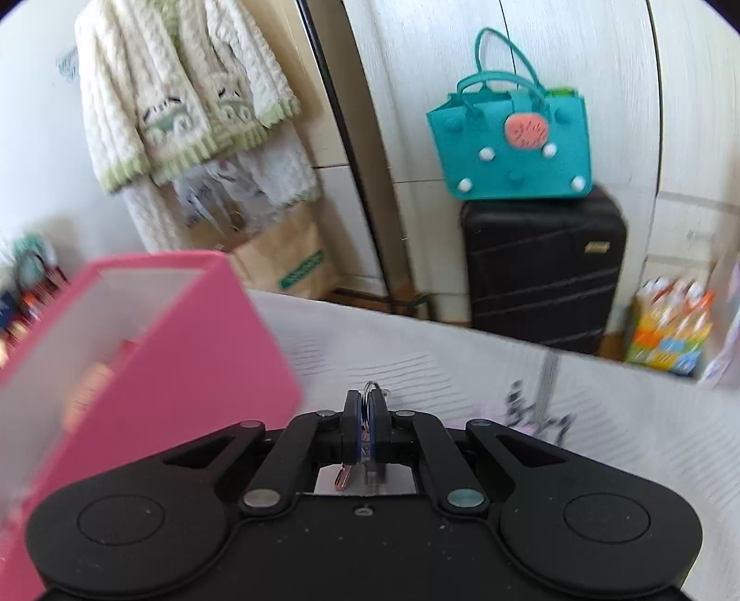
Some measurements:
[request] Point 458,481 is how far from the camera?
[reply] Its depth is about 6.1 centimeters.
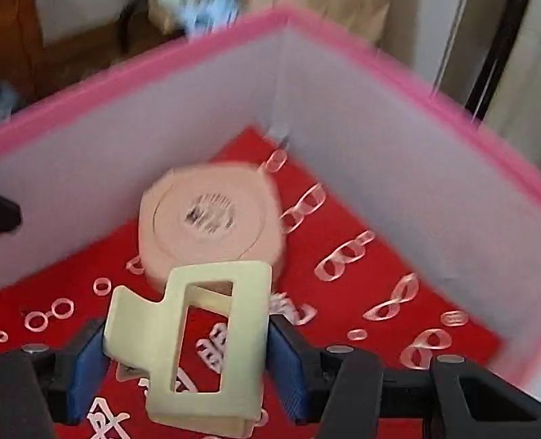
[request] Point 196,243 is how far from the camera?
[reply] Its depth is about 25.1 centimeters.
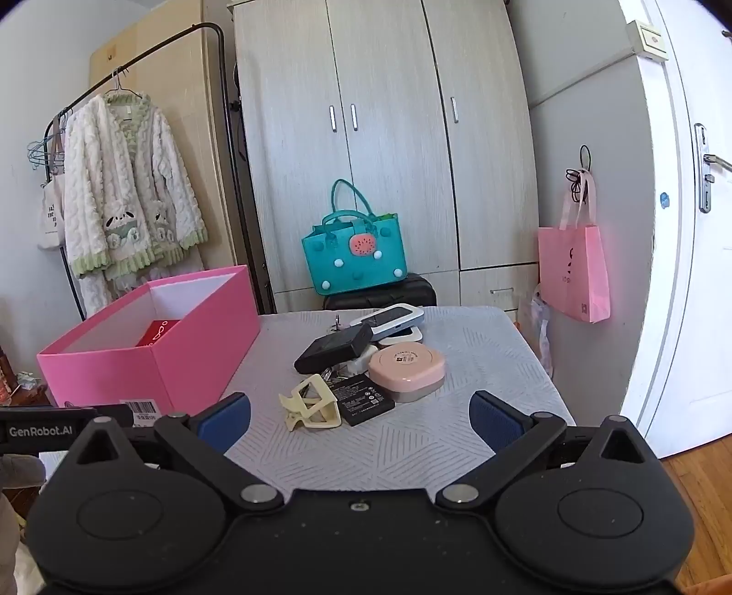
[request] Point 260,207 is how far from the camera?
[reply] Its depth is about 114.0 centimeters.
